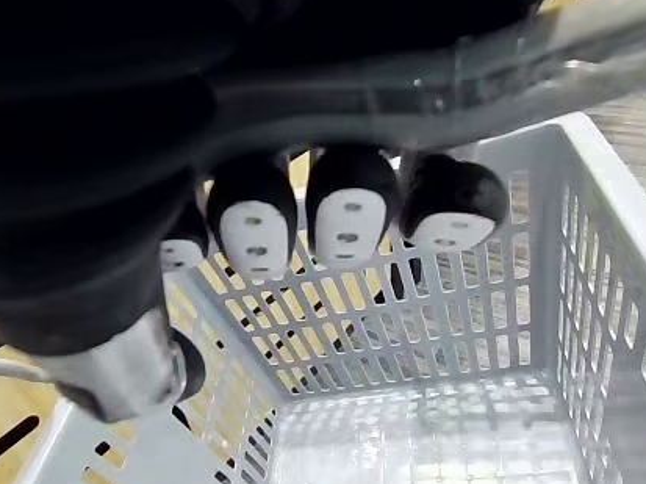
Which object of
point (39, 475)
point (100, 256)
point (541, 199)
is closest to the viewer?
point (100, 256)

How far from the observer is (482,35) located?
7.7cm

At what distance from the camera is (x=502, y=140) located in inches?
10.24

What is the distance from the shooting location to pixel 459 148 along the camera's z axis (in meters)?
0.089

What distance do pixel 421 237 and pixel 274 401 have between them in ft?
1.042

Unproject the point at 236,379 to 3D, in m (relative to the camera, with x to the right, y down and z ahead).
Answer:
(-0.065, 0.104, 0.346)

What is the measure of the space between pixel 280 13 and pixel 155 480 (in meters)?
0.262

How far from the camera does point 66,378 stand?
7.7 centimetres

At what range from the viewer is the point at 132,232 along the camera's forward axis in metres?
0.061

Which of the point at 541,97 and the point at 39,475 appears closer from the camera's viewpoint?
the point at 541,97

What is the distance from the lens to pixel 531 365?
0.351 meters

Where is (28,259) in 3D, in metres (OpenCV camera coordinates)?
(-0.037, 0.002, 0.055)

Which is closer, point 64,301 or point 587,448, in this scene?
point 64,301

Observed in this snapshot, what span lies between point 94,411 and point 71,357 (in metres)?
0.022

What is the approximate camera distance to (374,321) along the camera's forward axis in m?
0.336

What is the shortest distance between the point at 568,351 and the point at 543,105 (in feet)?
0.873

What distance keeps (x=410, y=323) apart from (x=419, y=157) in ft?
0.871

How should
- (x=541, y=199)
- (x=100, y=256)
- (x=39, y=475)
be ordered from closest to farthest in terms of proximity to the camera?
1. (x=100, y=256)
2. (x=39, y=475)
3. (x=541, y=199)

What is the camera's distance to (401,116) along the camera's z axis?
80mm

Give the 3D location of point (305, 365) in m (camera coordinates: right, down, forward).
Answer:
(-0.014, 0.099, 0.373)

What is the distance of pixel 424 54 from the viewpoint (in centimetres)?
7.8

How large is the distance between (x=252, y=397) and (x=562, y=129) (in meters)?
0.267

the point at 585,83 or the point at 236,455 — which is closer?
the point at 585,83
